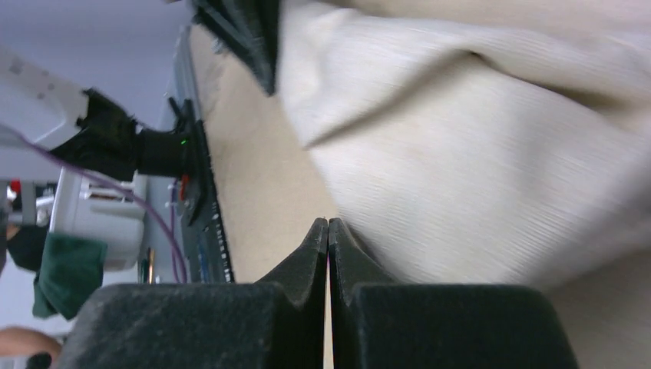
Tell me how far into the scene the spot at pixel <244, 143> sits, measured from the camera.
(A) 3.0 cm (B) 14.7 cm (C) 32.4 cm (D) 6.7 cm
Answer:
C
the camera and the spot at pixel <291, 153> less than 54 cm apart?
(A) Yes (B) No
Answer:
A
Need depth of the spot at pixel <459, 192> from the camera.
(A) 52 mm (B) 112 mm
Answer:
B
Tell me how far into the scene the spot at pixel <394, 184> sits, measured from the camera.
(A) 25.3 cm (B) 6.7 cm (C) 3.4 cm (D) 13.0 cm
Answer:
D
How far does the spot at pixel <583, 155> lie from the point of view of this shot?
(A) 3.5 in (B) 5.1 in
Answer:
A
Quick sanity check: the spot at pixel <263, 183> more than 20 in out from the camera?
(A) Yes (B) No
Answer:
B
